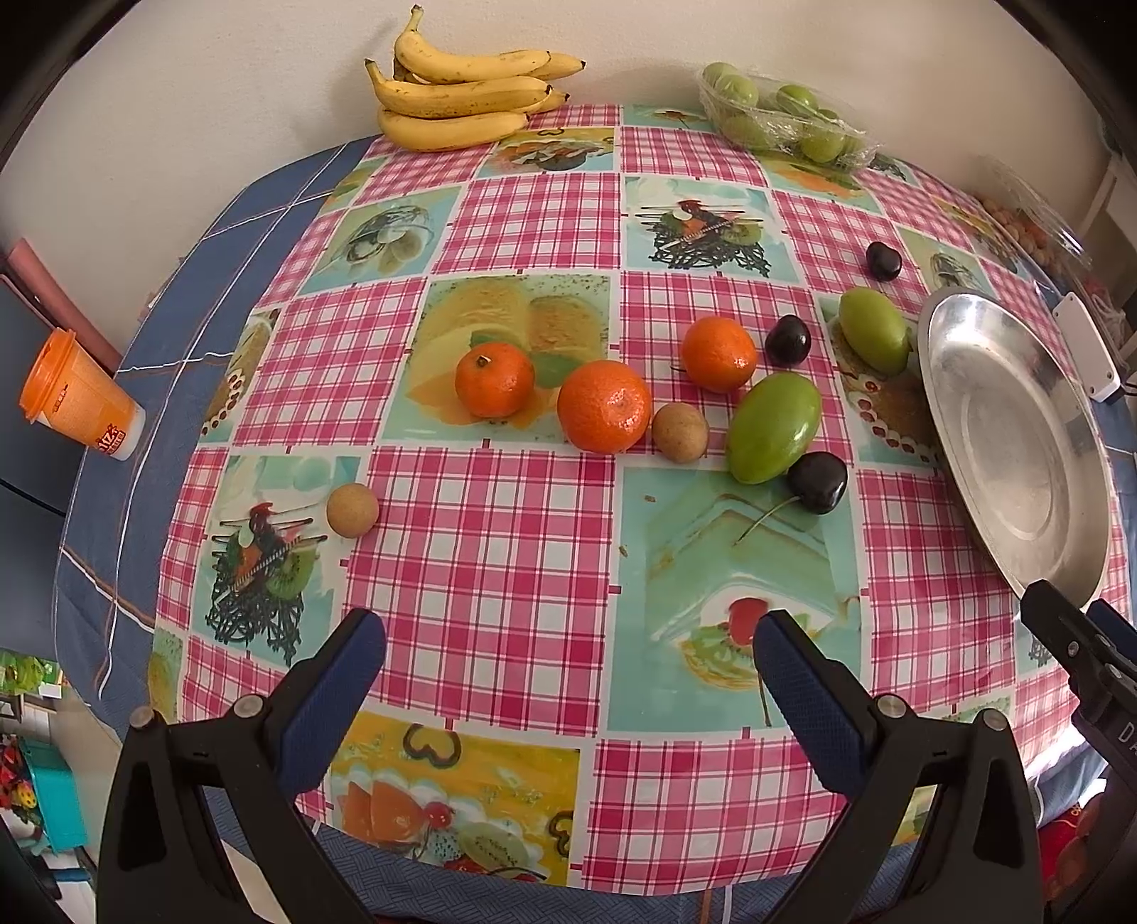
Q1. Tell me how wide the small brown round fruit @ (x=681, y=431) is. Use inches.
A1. 0.9 in

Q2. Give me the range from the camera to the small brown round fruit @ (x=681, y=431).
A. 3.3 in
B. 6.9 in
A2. B

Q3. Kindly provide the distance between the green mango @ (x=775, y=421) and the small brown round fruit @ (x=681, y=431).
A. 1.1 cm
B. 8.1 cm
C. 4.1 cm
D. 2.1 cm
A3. C

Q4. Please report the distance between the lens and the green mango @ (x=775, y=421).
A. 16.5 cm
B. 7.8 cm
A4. A

